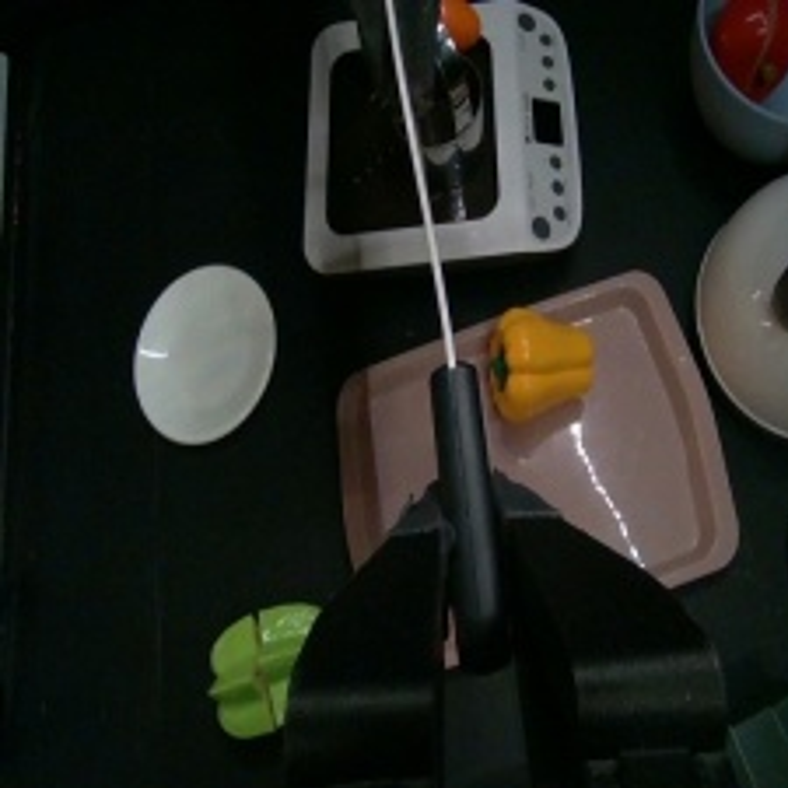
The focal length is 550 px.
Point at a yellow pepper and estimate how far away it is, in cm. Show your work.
Location: (537, 362)
Edges: (492, 365), (593, 365)
Span in the image = 593 − 492 = 101 px
Real span ≈ 6.0 cm
Distance = focal length × real span / span in the image = 550 × 6.0 / 101 = 32.7 cm
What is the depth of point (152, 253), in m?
0.403
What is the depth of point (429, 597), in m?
0.091
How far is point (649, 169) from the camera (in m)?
0.376
